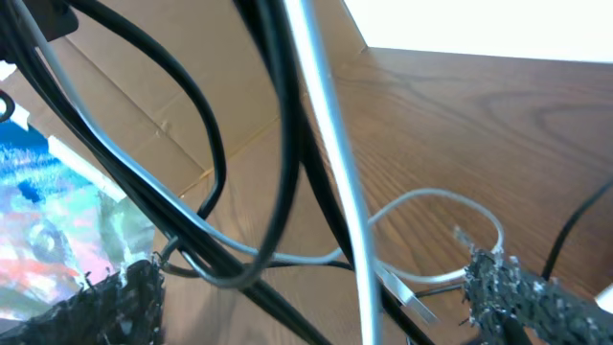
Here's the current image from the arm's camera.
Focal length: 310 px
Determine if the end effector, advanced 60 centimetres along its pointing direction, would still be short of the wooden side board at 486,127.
no
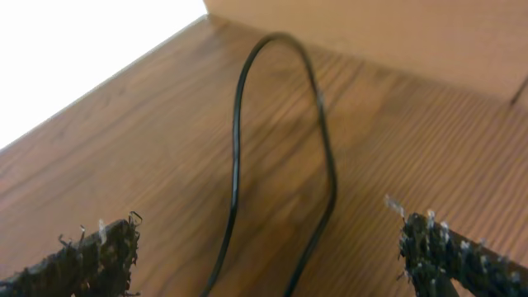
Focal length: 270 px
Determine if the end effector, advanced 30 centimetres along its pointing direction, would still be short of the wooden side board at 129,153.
no
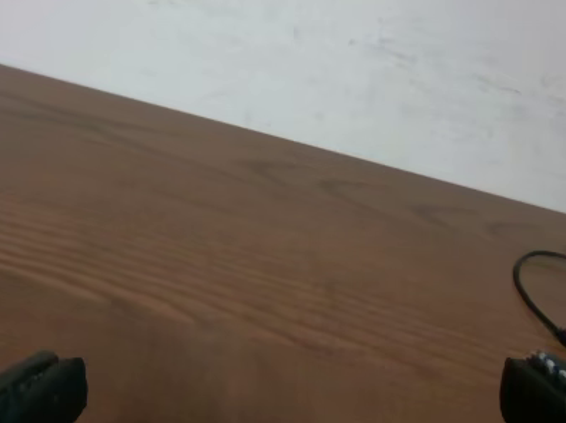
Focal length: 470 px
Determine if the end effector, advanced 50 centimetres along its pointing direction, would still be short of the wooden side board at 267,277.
no
